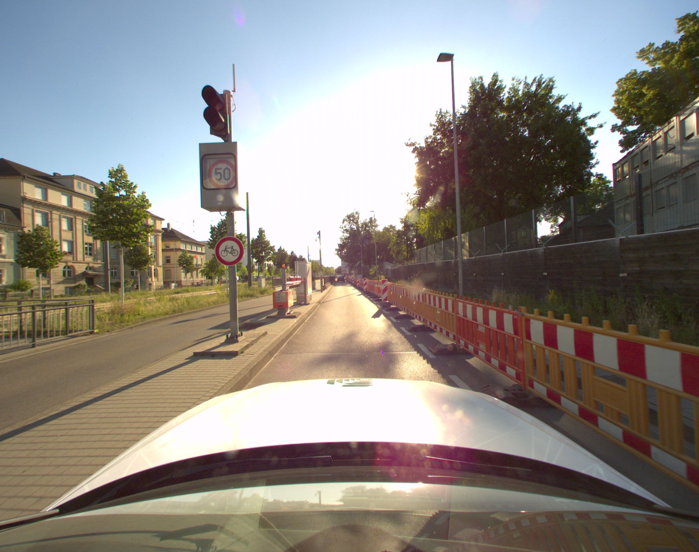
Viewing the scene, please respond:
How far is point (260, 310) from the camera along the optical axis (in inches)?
504

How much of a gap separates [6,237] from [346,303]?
47635 millimetres

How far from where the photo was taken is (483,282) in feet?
43.3

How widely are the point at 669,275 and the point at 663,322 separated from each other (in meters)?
1.03

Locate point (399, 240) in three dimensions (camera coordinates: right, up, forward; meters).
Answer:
(12.31, 8.75, 68.72)

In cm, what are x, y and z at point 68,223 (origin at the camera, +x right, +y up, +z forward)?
(-4388, 816, 4296)

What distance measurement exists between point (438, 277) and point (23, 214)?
5325 centimetres

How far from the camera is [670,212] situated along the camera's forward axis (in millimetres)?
14858

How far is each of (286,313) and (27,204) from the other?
51.0 meters

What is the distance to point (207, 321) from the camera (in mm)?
9796

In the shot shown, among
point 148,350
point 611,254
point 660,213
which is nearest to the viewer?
point 148,350

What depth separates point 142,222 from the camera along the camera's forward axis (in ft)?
36.2

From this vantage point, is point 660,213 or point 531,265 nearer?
point 531,265

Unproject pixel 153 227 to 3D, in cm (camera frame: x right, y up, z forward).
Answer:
(-792, 192, 1113)

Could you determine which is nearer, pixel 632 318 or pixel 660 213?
pixel 632 318

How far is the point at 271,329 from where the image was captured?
7333 mm

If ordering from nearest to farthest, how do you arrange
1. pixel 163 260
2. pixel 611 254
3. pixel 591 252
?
1. pixel 611 254
2. pixel 591 252
3. pixel 163 260

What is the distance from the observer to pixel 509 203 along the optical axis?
18.9 meters

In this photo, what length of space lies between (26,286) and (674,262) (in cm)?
5700

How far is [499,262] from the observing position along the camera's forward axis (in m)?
11.8

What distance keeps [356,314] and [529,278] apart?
6252 mm

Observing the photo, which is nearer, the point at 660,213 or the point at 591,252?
the point at 591,252

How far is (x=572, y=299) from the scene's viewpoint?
7.90m
